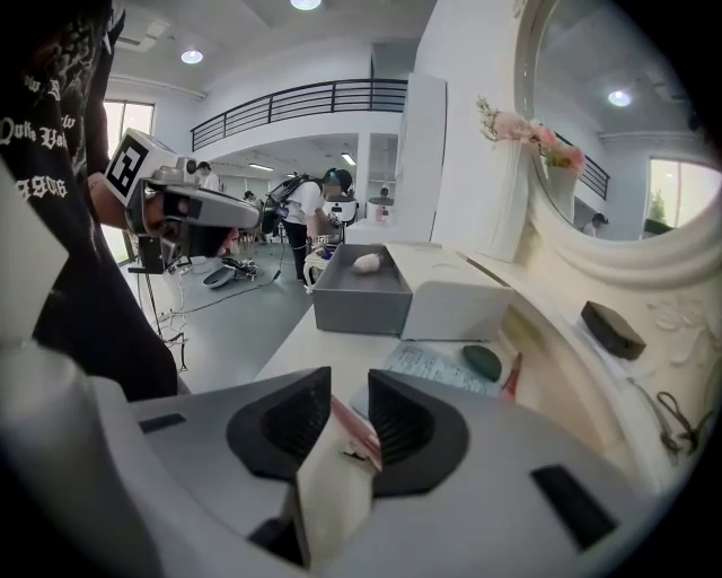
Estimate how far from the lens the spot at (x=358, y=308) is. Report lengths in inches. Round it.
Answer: 8
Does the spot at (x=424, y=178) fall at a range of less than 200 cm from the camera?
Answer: yes
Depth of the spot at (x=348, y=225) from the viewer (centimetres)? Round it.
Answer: 259
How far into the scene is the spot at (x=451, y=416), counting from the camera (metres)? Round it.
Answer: 0.05
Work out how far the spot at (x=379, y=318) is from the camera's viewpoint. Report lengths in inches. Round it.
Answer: 8
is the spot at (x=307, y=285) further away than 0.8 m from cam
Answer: yes
